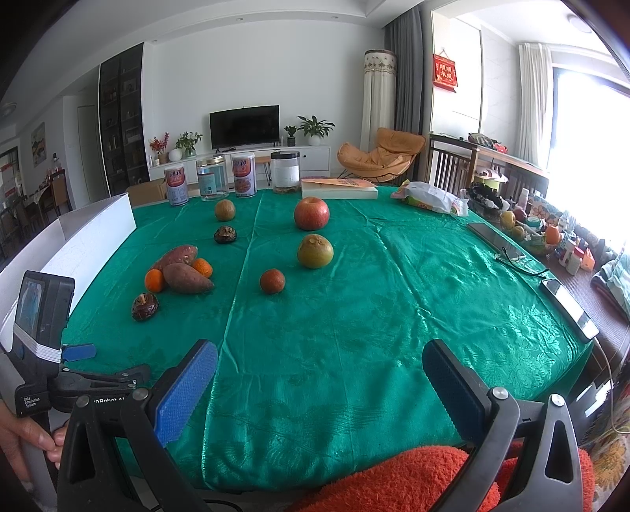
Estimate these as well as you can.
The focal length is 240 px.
**Question:** How wide must the gripper open to fit around the brownish-green fruit located at column 315, row 253? (in mm) A rough figure will do.
**Answer:** 49

**Question:** Tell me how far into the scene the book located at column 315, row 187 sits, measured from the camera. (in mm) A rough figure will do.
**Answer:** 622

**Question:** Do you think the brownish-green fruit located at column 315, row 253 or the red apple located at column 311, row 214 is closer to the camera?
**Answer:** brownish-green fruit

